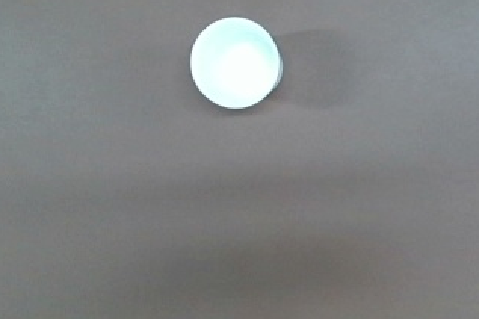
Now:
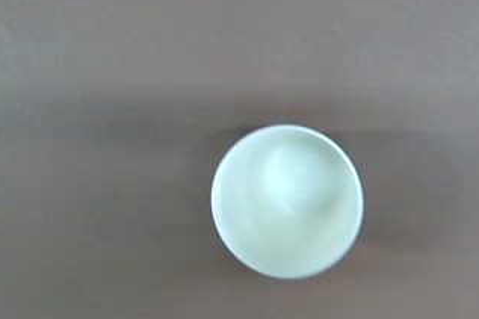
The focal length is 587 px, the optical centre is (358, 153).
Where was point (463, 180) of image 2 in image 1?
[354, 58]
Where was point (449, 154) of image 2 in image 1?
[344, 42]
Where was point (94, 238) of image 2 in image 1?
[124, 124]
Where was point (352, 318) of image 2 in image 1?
[295, 157]
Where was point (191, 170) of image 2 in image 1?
[182, 72]
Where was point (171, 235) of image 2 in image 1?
[174, 116]
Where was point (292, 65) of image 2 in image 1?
out of view
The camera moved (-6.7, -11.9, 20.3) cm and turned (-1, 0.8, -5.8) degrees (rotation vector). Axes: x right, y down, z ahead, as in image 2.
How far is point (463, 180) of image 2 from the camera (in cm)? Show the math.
Same point in image 1: (354, 58)
Lens distortion: small
Corrected for the turn = (354, 58) rotated by (1, -0.8, 5.8) degrees = (356, 47)
Parallax in y = 47 - 180 = -133 px
Pixels from centre = 47 - 153 = -106 px
Depth = (focal length × move down - pixels from centre × move ahead) / parallax = (587 × (-11.9) - (-106) × 20.3) / (-133) = (-6985.3 - (-2151.8)) / (-133) = -4833.5 / (-133) = 36.3 cm
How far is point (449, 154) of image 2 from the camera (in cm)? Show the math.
Same point in image 1: (344, 42)
Lens distortion: small
Corrected for the turn = (344, 42) rotated by (1, -0.8, 5.8) degrees = (348, 30)
Parallax in y = 30 - 154 = -124 px
Pixels from centre = 30 - 153 = -123 px
Depth = (focal length × move down - pixels from centre × move ahead) / parallax = (587 × (-11.9) - (-123) × 20.3) / (-124) = (-6985.3 - (-2496.9)) / (-124) = -4488.4 / (-124) = 36.2 cm
